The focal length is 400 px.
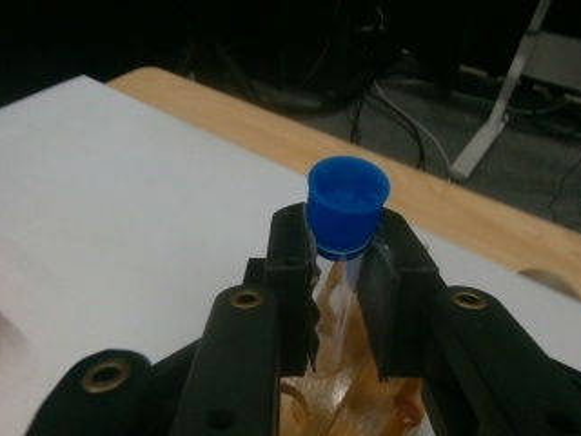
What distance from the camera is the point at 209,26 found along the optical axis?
139.4 centimetres

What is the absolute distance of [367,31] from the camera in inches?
62.65

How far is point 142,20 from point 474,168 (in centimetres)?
123.5

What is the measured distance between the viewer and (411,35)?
1812 mm

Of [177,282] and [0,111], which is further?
[0,111]

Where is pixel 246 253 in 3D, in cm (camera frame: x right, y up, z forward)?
(-3.3, -2.7, 29.8)

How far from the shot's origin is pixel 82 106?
0.446 metres

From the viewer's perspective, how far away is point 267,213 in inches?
12.91

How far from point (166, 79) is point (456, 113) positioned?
1.452m

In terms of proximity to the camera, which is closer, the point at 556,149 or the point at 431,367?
the point at 431,367

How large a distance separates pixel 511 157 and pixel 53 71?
1.538 m

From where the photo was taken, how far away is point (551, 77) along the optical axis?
135.0 centimetres

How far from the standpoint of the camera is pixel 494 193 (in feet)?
4.291

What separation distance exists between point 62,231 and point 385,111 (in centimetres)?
154.6

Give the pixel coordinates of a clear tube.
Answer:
[344,273]

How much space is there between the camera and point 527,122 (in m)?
1.619

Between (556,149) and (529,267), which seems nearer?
(529,267)

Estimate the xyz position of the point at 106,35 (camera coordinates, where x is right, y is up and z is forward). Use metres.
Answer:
(-0.564, 0.558, 1.207)
